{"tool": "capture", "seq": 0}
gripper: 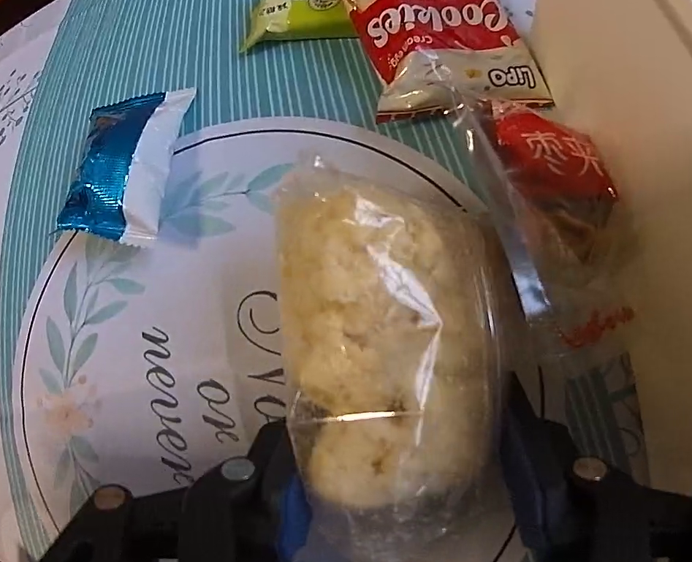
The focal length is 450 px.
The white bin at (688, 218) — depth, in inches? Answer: 3.0
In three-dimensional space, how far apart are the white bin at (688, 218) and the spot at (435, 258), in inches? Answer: 2.3
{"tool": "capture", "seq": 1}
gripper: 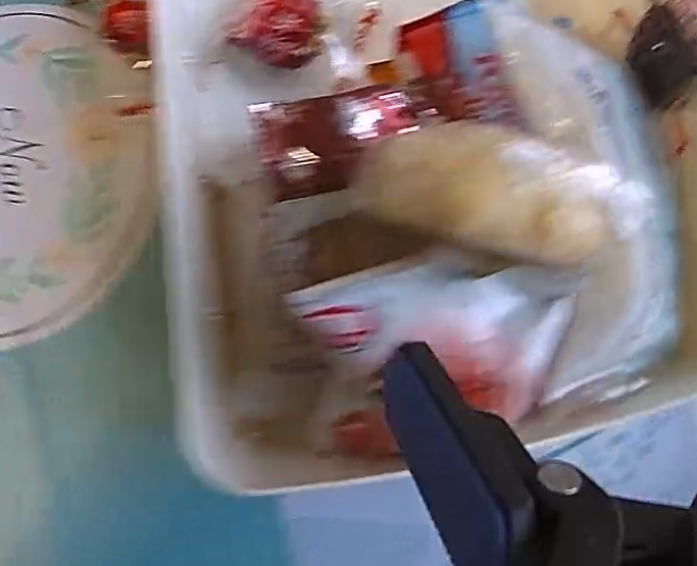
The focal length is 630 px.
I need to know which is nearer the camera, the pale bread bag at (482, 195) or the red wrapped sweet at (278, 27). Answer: pale bread bag
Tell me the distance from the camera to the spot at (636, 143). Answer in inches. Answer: 9.3
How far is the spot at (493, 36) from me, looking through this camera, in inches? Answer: 9.3
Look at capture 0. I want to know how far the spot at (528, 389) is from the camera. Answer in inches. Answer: 4.9
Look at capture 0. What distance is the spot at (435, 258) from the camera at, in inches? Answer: 3.6
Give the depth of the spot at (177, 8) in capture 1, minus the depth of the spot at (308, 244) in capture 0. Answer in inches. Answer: 6.4
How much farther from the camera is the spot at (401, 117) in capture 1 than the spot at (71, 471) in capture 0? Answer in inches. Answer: 3.8
